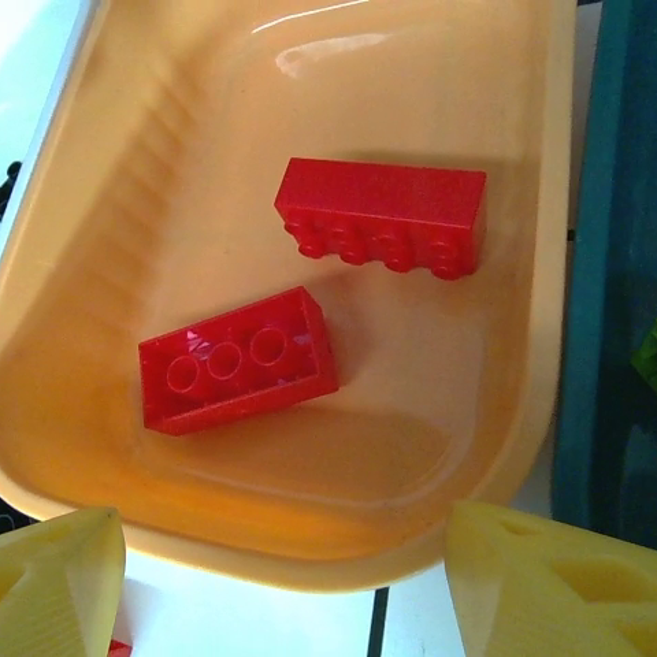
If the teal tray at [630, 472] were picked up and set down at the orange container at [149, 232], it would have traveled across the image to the left.
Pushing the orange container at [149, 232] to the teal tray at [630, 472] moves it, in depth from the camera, closer
